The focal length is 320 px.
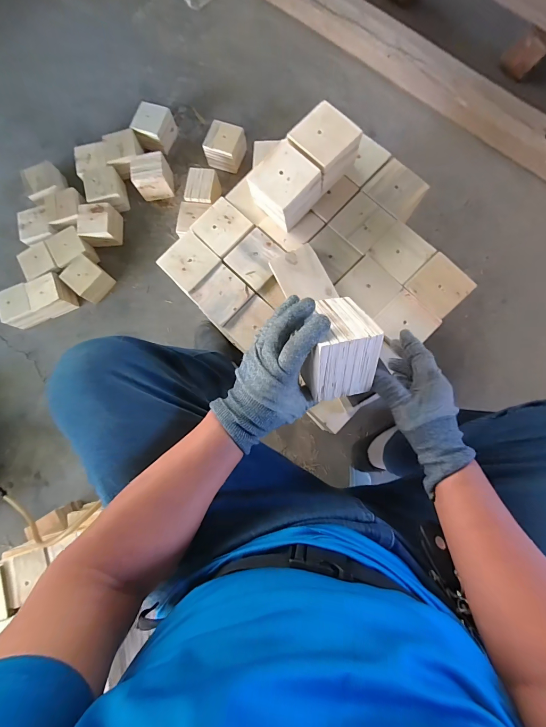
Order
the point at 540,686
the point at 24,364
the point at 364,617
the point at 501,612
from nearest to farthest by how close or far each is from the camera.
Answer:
the point at 364,617 → the point at 540,686 → the point at 501,612 → the point at 24,364

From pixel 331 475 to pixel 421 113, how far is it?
3.410ft

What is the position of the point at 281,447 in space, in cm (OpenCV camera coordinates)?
(2.2, 22.3, 83.7)

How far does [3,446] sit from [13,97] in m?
1.16

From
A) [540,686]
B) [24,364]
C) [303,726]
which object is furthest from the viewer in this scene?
[24,364]

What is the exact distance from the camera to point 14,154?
3.456 feet

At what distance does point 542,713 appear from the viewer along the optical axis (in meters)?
0.25

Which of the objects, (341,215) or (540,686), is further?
(341,215)

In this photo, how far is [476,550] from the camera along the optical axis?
0.33m

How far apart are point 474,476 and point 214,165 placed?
100.4 cm

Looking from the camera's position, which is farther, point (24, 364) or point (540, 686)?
point (24, 364)

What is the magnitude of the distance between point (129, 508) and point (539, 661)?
15.28 inches

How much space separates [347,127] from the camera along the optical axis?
52.3 centimetres

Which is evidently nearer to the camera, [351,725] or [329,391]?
[351,725]

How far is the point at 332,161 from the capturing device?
20.87 inches

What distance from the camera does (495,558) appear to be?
0.32 metres

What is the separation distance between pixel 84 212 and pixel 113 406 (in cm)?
79.8

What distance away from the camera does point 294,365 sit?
0.34 m

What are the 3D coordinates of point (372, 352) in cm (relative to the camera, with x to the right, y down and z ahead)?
(11.3, -1.3, 35.7)

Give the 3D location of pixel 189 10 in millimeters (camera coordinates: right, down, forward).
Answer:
(-295, -1244, 1111)

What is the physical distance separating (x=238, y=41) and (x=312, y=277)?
3.431ft

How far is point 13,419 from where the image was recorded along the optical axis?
87.1 cm

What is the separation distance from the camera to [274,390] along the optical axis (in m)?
0.35
